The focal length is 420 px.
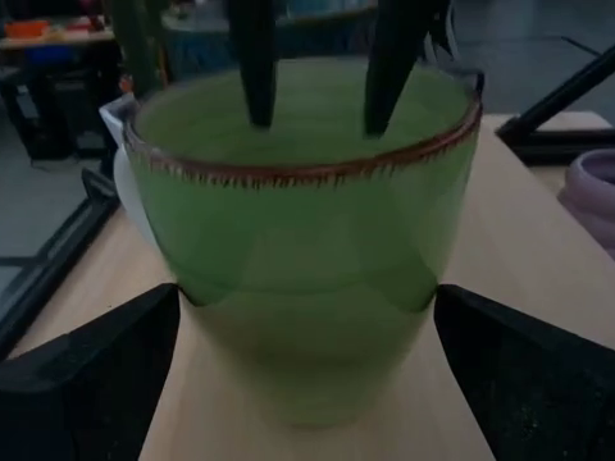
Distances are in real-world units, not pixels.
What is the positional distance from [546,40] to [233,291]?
4.49 m

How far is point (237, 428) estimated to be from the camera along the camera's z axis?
14.3 centimetres

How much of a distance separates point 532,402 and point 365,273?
38mm

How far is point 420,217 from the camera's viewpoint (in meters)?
0.09

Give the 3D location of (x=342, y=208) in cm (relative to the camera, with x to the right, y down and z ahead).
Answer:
(0.7, -0.4, 8.0)

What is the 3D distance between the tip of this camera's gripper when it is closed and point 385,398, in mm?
64

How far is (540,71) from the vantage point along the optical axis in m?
3.10

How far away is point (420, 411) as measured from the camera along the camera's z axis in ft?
0.48

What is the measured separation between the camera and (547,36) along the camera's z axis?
3776 mm

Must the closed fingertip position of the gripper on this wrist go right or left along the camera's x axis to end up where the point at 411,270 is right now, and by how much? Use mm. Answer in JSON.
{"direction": "right", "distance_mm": 22}

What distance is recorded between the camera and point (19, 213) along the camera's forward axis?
6.984 feet

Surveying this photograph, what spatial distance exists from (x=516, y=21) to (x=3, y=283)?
4.86 m

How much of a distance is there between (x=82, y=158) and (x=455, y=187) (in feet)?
9.84

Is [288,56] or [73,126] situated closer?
[288,56]

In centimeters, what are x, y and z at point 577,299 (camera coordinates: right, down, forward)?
(11.7, 3.0, 18.8)

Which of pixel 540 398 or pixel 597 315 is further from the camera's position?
pixel 597 315

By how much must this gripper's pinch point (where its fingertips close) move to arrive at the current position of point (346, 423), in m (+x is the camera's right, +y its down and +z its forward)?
(0.011, 0.047, 0.034)

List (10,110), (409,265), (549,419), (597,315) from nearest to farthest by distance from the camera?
(549,419), (409,265), (597,315), (10,110)

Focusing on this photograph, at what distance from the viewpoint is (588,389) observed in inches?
2.57

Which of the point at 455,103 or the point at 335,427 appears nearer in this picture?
the point at 455,103

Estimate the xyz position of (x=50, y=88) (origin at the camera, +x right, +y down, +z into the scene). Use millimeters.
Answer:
(-1568, -866, 2420)

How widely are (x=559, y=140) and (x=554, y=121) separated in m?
0.11

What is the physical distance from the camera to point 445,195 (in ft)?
0.30

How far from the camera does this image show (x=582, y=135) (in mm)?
600

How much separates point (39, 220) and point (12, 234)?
0.14m

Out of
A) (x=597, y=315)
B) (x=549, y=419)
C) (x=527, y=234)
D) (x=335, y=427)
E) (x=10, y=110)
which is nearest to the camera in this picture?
(x=549, y=419)

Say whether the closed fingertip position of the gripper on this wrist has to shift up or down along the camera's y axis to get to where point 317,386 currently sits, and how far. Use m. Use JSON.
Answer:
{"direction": "down", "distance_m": 0.024}
